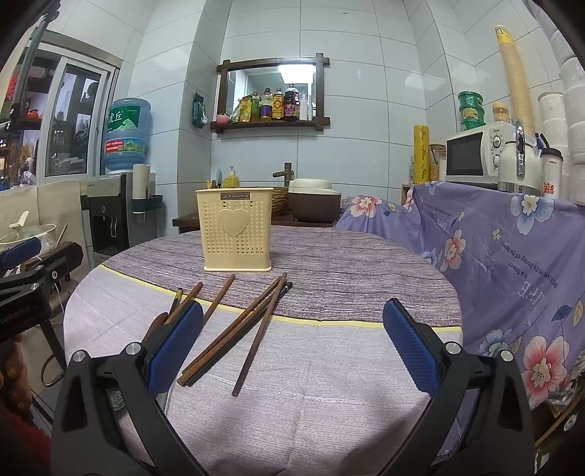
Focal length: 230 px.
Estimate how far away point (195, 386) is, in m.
0.152
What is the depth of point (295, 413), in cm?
13.3
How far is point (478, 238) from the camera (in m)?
0.538
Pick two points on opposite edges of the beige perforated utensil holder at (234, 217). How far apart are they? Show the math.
Physical size ≈ 12.9 cm
Edges: (201, 229), (270, 229)
Apparent size = 270 - 201 = 69 px
